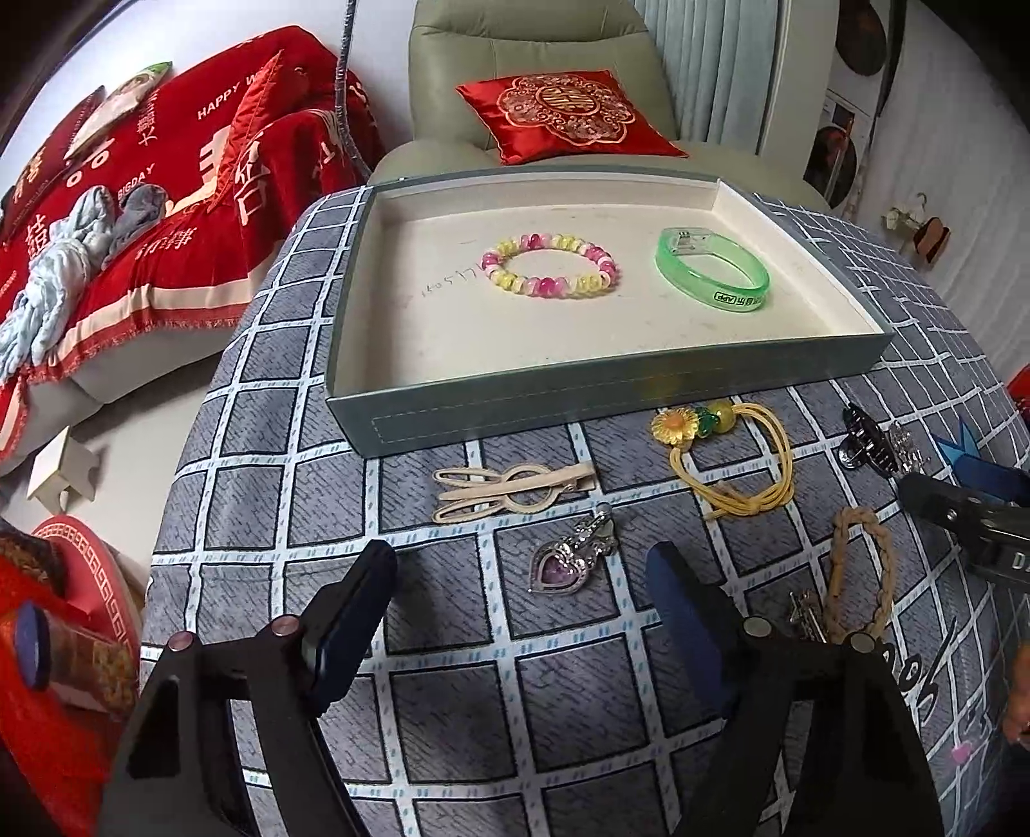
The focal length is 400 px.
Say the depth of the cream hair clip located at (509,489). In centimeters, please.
13.3

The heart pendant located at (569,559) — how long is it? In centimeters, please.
3.3

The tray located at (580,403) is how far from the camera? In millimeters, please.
142

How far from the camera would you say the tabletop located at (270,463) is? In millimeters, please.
143

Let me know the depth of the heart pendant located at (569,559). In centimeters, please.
11.8

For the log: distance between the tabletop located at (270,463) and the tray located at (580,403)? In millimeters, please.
128

